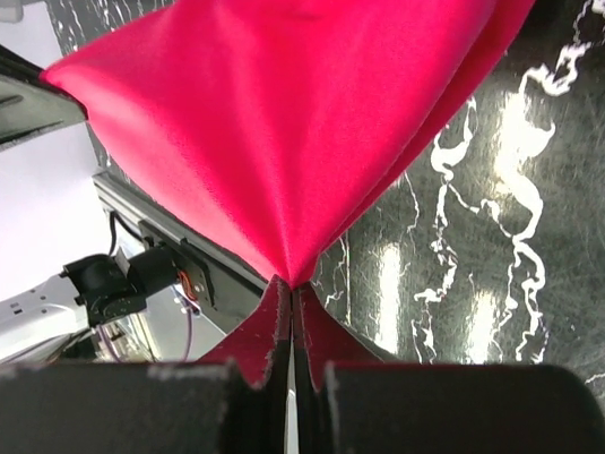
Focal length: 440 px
The scene depth at the surface at (x=497, y=250) is 25.0 cm.
From the camera's viewpoint, the closer of the surface at (x=579, y=217) and the surface at (x=288, y=171) is the surface at (x=288, y=171).
The camera is separated from the surface at (x=179, y=354) by 90.0 cm.
Between the surface at (x=179, y=354) and the surface at (x=497, y=250), the distance is 78.4 cm.
Comparing the surface at (x=554, y=77) with the surface at (x=267, y=152), the nearer to the camera is the surface at (x=267, y=152).
The surface at (x=198, y=343) appears at a camera distance of 75.1 cm.
Going straight from the surface at (x=198, y=343) to the surface at (x=579, y=217) covers 65.6 cm.
